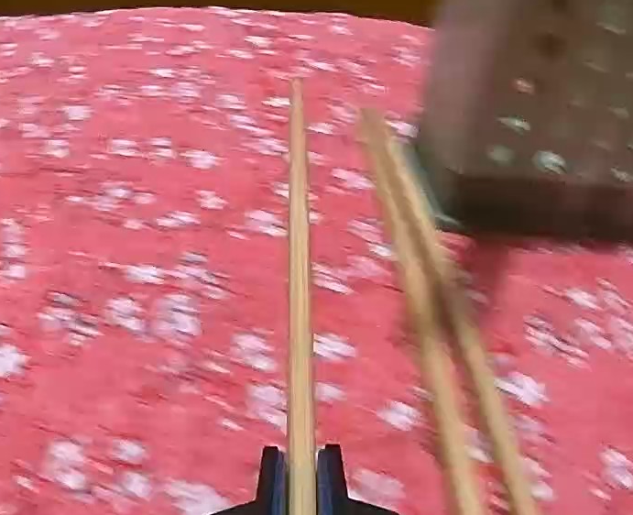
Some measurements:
Depth of the point at column 580, row 202 minus depth of the point at column 475, row 496? Give it in cm. Round it. Use a full sentence.
The additional distance from the camera to the point at column 580, row 202, beyond the point at column 475, row 496, is 7cm.
Distance of the point at column 378, row 312 from the lens? Give it in cm. Round it. Use a full sentence.
The estimated depth of the point at column 378, row 312 from the camera is 17cm.
So how far is the point at column 114, row 123 from the point at column 242, row 392? Give it in cm. Round it. Use a full sentence.
The actual distance between the point at column 114, row 123 and the point at column 242, row 392 is close to 14cm.
What's the distance from my viewpoint to the point at column 242, row 392? Give it in cm. Round it. Use a full sentence.
The camera sees the point at column 242, row 392 at a depth of 14cm.
